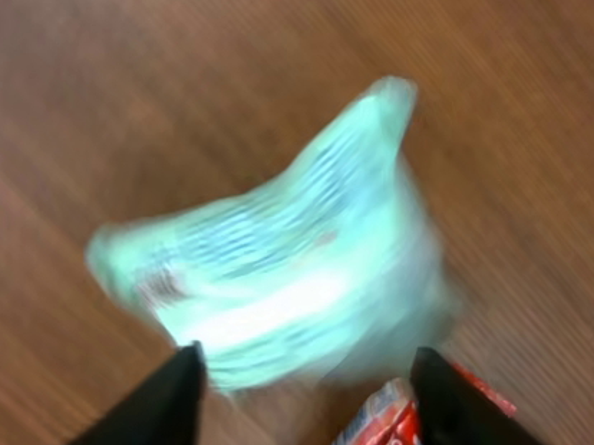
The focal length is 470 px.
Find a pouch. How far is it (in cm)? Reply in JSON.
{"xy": [277, 264], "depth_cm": 17.6}
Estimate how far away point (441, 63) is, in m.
0.174
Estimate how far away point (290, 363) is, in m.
0.194
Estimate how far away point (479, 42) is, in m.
0.173
